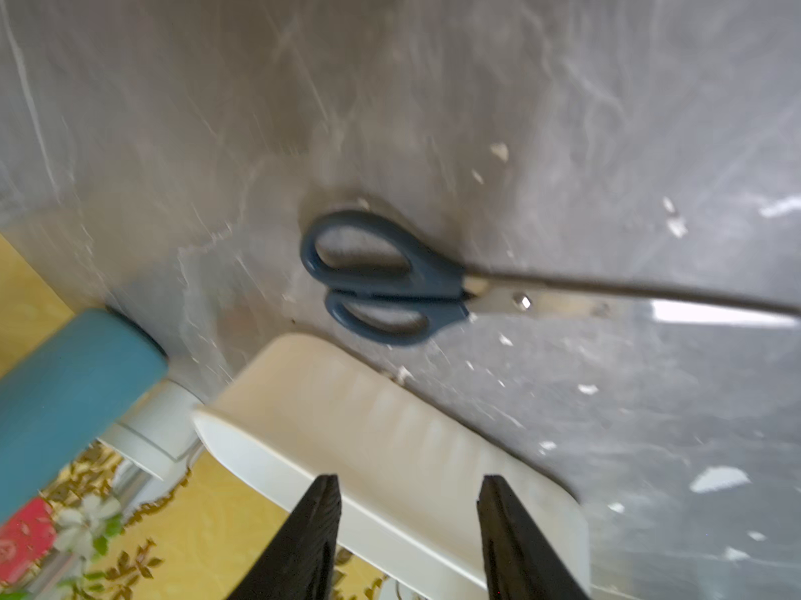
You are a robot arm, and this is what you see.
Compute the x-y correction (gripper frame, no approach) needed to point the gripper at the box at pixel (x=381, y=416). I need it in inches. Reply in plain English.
It's 0.5 in left and 1.8 in down.
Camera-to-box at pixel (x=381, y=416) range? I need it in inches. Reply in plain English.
7.2 in or so.
